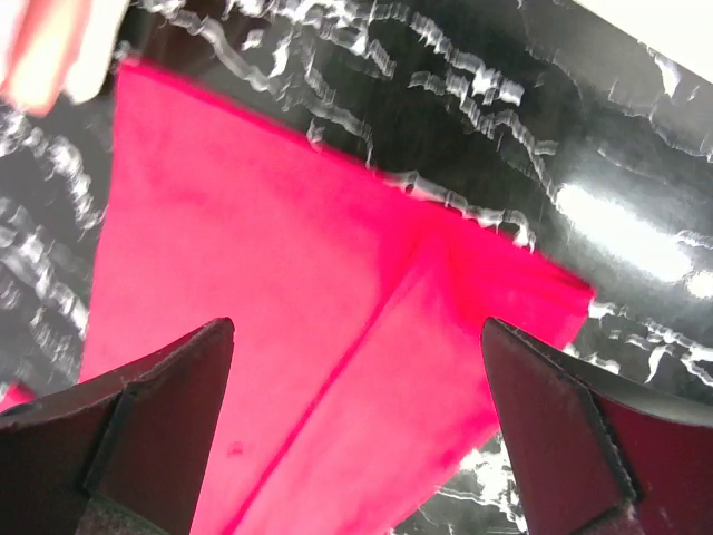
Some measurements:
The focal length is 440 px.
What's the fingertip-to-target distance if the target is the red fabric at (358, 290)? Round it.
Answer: The fingertips are 14 cm from the red fabric at (358, 290).
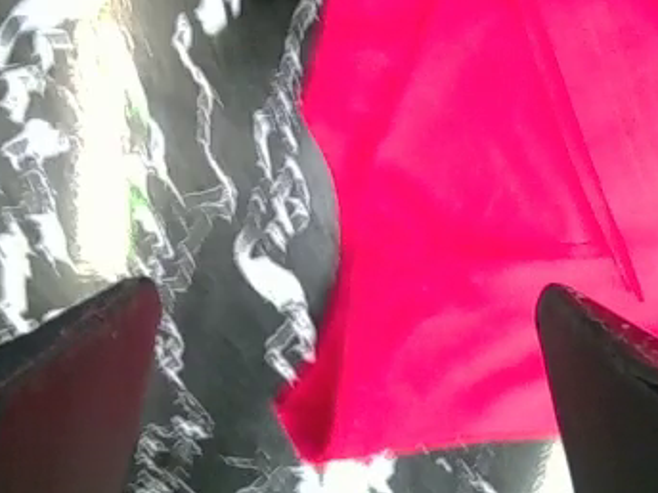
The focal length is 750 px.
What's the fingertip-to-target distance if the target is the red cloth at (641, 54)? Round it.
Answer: The fingertips are 18 cm from the red cloth at (641, 54).
